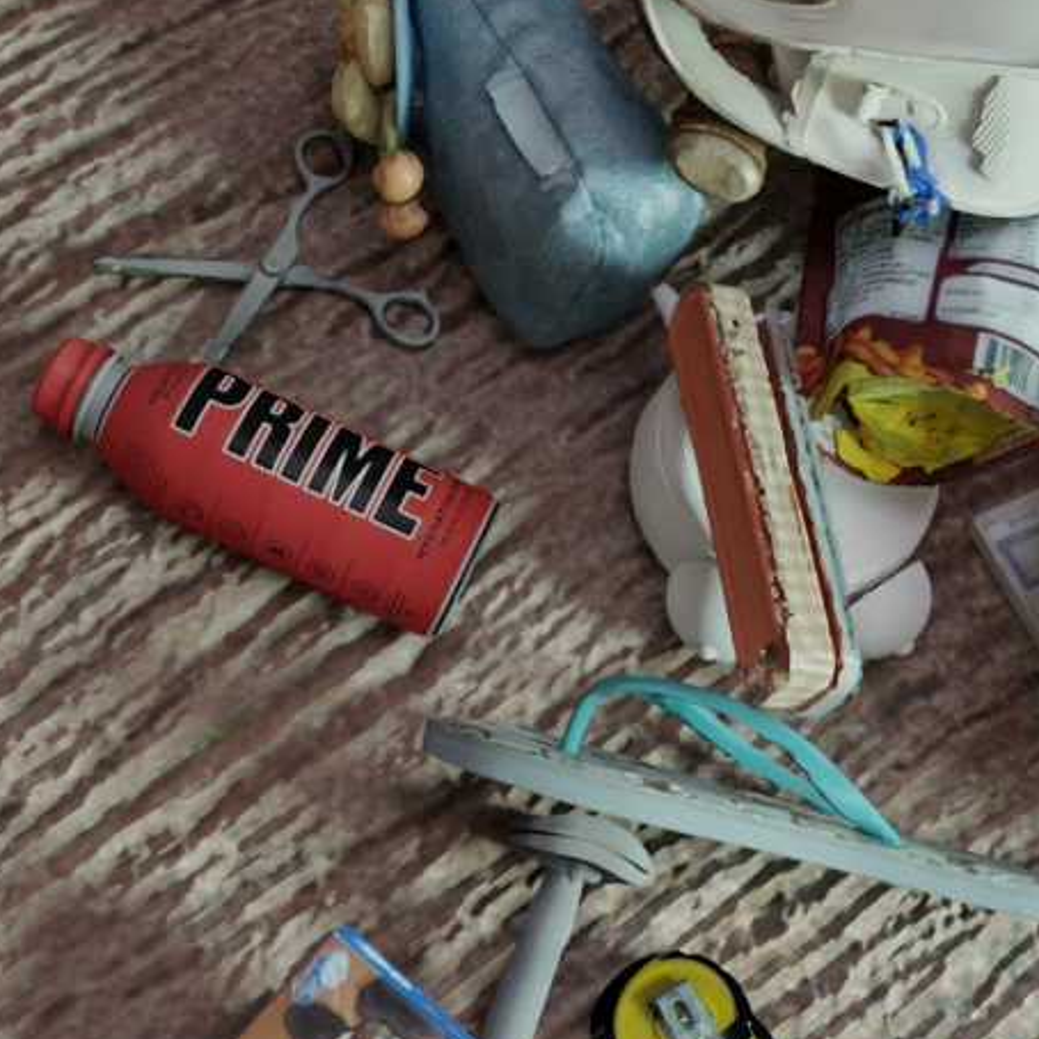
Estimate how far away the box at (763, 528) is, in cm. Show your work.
Edges: (713, 284), (810, 720)
Physical span ≈ 16.9 cm
Span in the image = √((810 − 713)² + (720 − 284)²) = 447 px
Focal length ≈ 2100 px
Distance = focal length × physical span / span in the image = 2100 × 16.9 / 447 = 79.4 cm
